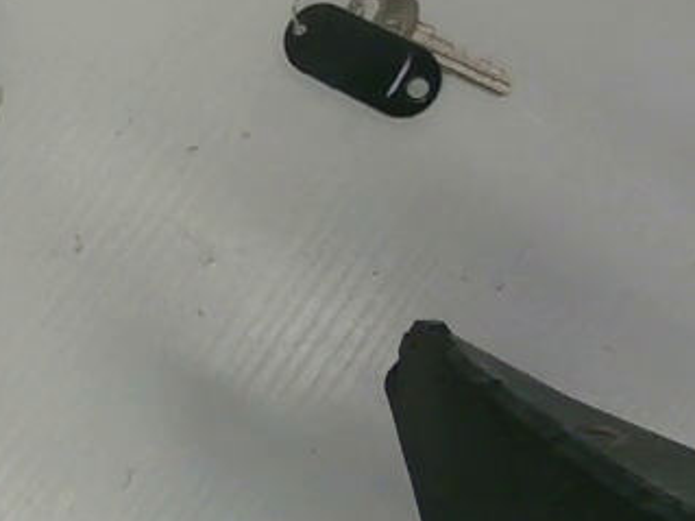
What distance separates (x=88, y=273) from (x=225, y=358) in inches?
2.02

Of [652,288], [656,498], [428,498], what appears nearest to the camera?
[656,498]

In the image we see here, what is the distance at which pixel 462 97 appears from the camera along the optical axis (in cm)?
28.3

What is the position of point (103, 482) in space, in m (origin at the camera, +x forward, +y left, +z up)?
(0.279, 0.074, -0.068)

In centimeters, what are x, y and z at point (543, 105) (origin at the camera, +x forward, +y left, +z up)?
(28.0, -5.2, 4.3)

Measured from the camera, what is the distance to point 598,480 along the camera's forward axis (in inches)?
3.75

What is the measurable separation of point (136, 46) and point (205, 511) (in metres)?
0.146

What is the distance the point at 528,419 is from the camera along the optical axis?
111 mm

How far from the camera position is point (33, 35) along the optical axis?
298 millimetres

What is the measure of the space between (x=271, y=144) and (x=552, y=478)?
19.6 cm

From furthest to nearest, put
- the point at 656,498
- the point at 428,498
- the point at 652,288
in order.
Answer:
the point at 652,288 > the point at 428,498 > the point at 656,498

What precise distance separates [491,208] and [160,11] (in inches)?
4.67

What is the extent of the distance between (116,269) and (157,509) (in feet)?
0.241

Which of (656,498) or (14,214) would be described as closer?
(656,498)

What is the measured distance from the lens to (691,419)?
267 millimetres

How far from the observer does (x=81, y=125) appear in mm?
293

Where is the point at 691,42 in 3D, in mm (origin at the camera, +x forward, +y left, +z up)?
(279, -90, 59)

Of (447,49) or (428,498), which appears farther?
(447,49)

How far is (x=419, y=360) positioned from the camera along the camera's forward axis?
0.150m

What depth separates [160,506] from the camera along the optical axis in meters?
0.276

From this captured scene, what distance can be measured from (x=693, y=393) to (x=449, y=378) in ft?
0.507

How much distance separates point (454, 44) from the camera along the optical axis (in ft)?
0.933

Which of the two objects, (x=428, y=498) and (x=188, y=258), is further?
(x=188, y=258)
